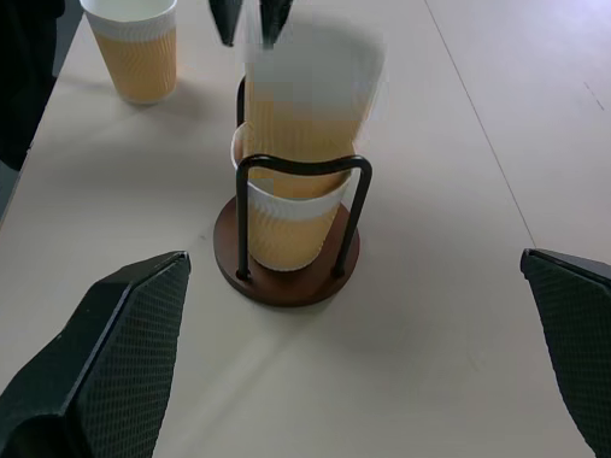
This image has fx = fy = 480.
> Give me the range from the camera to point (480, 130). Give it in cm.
About 45.3 centimeters
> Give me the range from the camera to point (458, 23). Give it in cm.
About 56.6 centimeters
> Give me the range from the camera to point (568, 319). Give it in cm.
About 8.6 centimeters
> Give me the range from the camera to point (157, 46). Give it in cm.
About 38.2 centimeters
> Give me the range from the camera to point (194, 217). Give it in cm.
About 35.7 centimeters
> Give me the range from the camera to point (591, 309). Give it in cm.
About 7.9 centimeters
